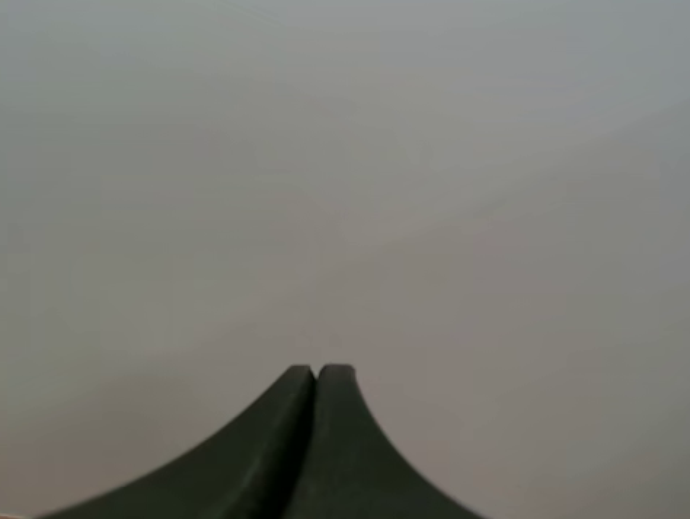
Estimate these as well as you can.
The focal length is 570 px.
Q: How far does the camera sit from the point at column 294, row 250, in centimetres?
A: 38.5 centimetres
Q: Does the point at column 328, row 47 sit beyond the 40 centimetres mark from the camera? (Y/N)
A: N
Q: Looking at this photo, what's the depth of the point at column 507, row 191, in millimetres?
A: 348 millimetres
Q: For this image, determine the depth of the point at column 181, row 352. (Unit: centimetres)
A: 43.6 centimetres
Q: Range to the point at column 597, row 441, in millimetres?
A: 436 millimetres
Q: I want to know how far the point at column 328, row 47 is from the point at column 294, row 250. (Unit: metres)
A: 0.134 metres
